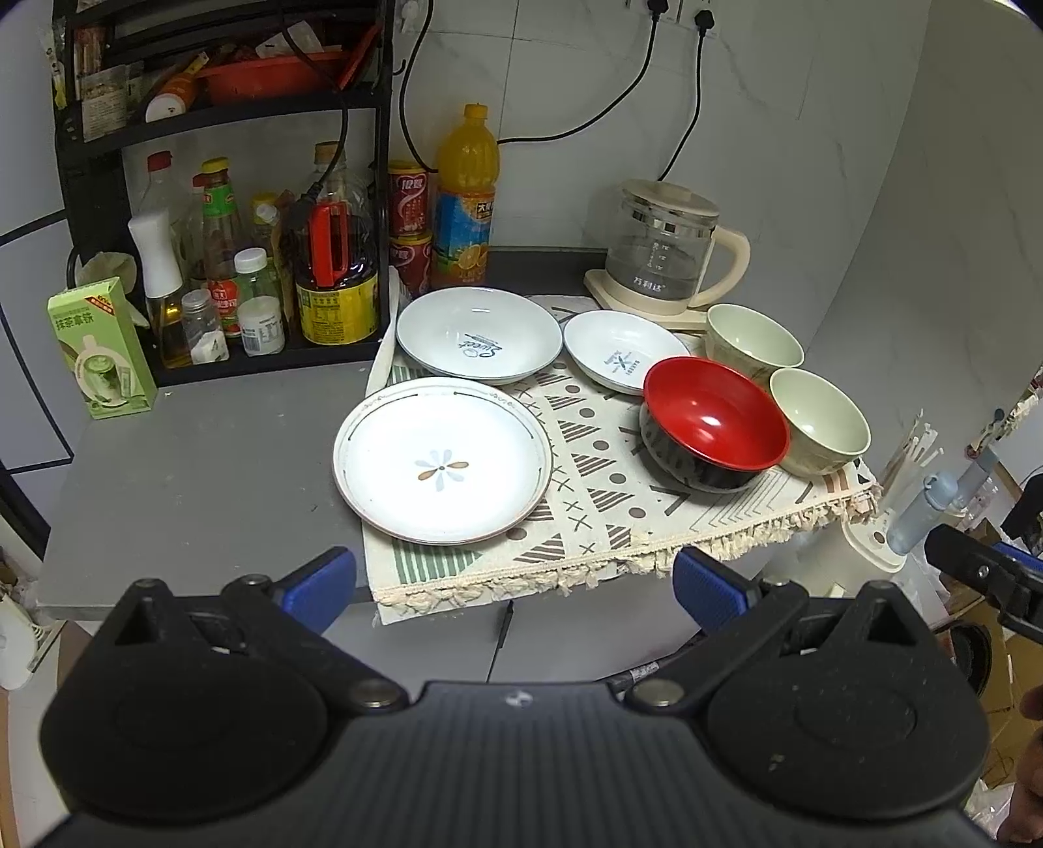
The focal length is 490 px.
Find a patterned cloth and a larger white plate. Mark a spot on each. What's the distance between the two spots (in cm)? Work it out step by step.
Patterned cloth: at (613, 513), depth ≈ 44.7 cm
Larger white plate: at (436, 460), depth ≈ 46.2 cm
Gap in the image plane ≈ 17.5 cm
Depth gap = 46.2 - 44.7 = 1.5 cm
Straight-line distance = sqrt(gap in the image plane^2 + depth gap^2) = sqrt(17.5^2 + 1.5^2) = 17.6 cm
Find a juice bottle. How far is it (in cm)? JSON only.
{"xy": [469, 154], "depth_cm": 54.6}
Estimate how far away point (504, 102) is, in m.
0.571
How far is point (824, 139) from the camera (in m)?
0.717
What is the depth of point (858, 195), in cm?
84.0
